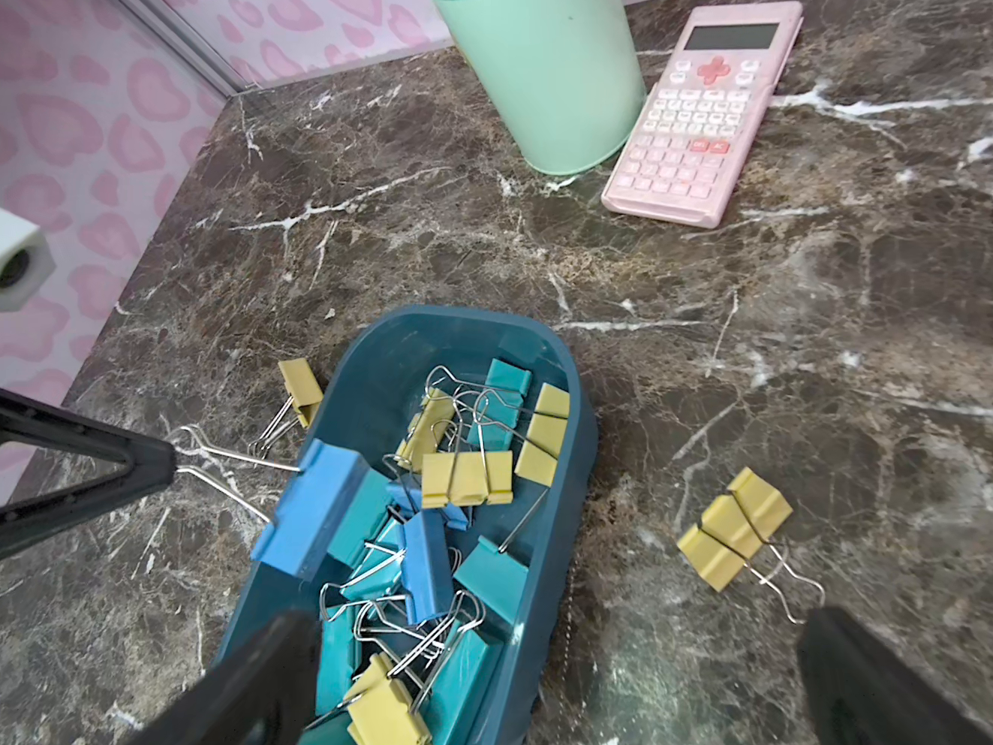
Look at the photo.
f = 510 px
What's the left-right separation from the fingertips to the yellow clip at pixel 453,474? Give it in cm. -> 5.6 centimetres left or so.
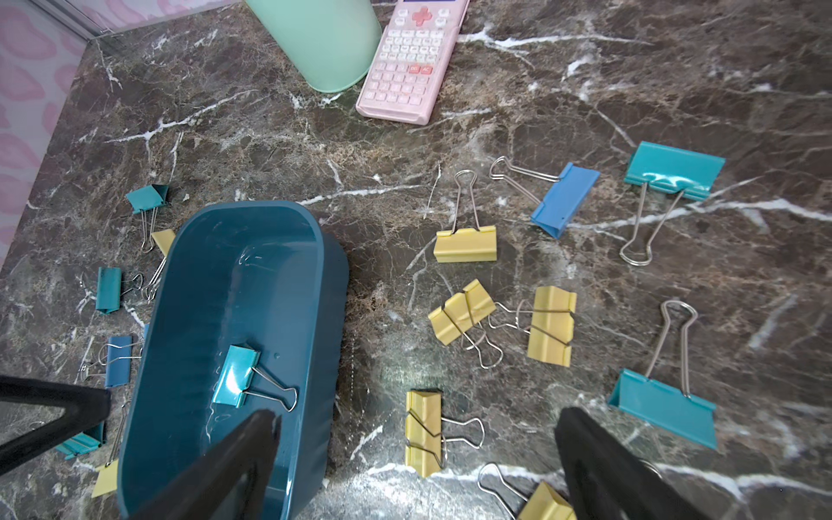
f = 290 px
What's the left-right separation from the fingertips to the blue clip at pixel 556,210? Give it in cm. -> 10.9 centimetres right or so.
